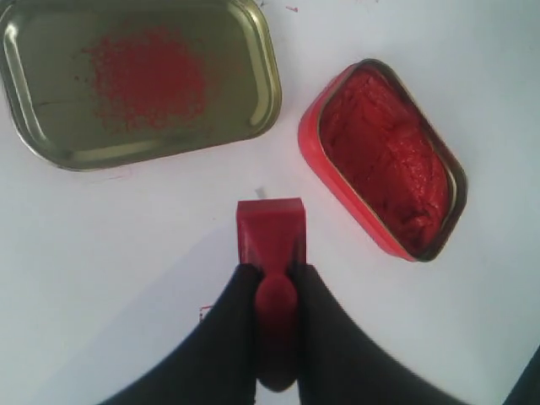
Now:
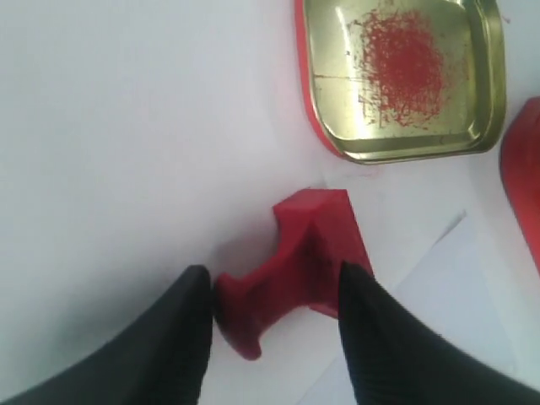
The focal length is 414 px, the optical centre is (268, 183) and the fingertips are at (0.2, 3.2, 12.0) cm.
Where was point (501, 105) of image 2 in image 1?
[278, 91]
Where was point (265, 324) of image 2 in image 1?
out of view
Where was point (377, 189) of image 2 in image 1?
[132, 187]
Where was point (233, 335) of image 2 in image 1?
out of view
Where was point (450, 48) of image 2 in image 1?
[211, 49]
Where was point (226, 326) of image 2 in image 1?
out of view
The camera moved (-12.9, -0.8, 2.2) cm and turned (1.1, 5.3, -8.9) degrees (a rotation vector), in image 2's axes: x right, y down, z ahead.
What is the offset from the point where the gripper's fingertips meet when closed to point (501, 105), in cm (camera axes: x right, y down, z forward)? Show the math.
Same point in image 1: (278, 91)
Lens distortion: small
Without the rotation = (278, 91) rotated by (-1.1, -5.3, 8.9) degrees = (253, 99)
Disparity in x = 253 - 501 = -248 px
Pixels from centre = 253 - 268 = -15 px
Depth = (focal length * move right - pixels from centre * move ahead) / disparity = (414 * (-12.9) - (-15) * 2.2) / (-248) = (-5340.6 - (-33)) / (-248) = -5307.6 / (-248) = 21.4 cm
Right of the camera = (x - centre x) * depth / focal length = (501 - 268) * 21.4 / 414 = 12.0 cm
Down from the camera = (y - centre y) * depth / focal length = (105 - 183) * 21.4 / 414 = -4.0 cm
Offset = (right, down, depth) - fingertips = (12.0, -4.0, 21.4) - (0.2, 3.2, 12.0) = (11.8, -7.2, 9.4) cm
Between the fingers? no
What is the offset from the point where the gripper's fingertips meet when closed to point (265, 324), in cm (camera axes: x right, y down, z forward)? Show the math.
Same point in image 1: out of view, so can't triangulate
Estimated depth ~ 12.3 cm
Right of the camera = (x - centre x) * depth / focal length = (265 - 268) * 12.3 / 414 = -0.1 cm
Down from the camera = (y - centre y) * depth / focal length = (324 - 183) * 12.3 / 414 = 4.2 cm
Offset = (right, down, depth) - fingertips = (-0.1, 4.2, 12.3) - (0.2, 3.2, 12.0) = (-0.3, 1.0, 0.3) cm
Between the fingers? maybe
